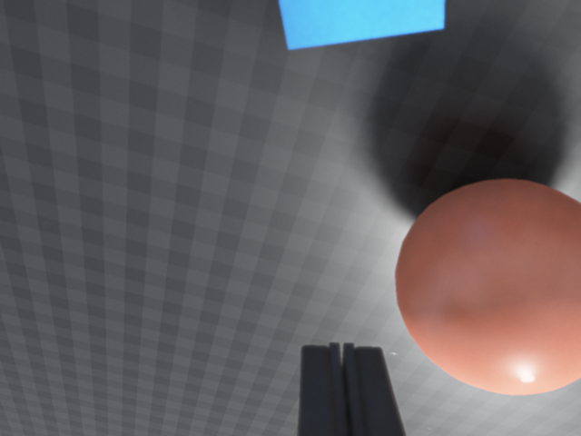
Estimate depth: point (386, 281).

about 7.5 in

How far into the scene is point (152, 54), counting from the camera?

about 5.4 in

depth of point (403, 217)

about 6.6 in

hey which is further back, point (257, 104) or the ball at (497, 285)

point (257, 104)

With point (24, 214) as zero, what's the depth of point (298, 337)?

about 1.4 in

